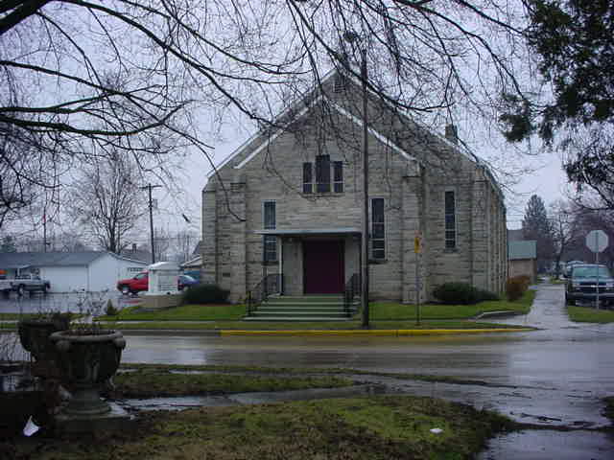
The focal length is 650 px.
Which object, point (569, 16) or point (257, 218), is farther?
point (257, 218)

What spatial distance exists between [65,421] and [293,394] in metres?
3.66

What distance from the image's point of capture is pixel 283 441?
6410mm

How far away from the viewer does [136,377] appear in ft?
35.9

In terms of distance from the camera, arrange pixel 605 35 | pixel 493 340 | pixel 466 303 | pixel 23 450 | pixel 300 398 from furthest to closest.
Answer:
1. pixel 466 303
2. pixel 493 340
3. pixel 300 398
4. pixel 605 35
5. pixel 23 450

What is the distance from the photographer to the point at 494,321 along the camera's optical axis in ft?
77.8

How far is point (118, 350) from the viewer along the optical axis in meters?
6.89

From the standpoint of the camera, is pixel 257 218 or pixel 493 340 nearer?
pixel 493 340

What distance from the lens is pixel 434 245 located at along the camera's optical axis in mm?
29875

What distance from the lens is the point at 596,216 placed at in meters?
37.8

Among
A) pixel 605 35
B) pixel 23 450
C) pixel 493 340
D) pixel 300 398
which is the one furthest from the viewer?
pixel 493 340

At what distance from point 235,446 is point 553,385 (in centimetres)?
682

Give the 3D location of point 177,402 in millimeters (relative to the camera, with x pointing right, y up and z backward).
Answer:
(-1795, -2378, -8977)

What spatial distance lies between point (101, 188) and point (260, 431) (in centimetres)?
491

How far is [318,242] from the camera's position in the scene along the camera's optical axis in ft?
96.0

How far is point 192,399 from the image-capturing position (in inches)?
361

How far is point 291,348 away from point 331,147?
1239 cm

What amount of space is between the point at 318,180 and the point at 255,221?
3.73m

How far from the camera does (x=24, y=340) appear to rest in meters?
10.3

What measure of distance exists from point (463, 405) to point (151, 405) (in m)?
4.14

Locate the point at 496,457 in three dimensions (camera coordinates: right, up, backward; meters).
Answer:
(1.88, -2.27, -6.46)

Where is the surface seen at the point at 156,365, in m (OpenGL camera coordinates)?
(-3.07, -2.77, -13.27)

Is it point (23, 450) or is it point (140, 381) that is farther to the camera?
point (140, 381)
